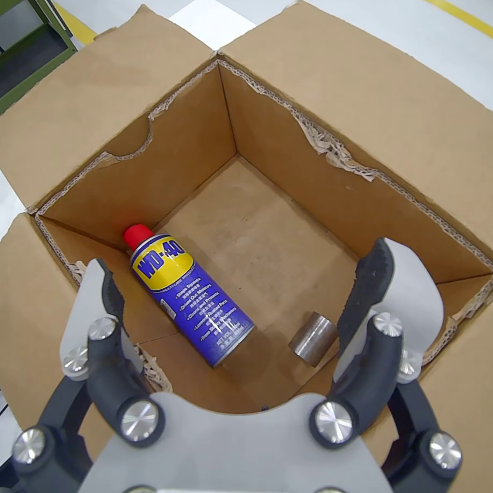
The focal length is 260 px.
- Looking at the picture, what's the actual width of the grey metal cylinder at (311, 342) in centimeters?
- Roughly 3.8 centimeters.
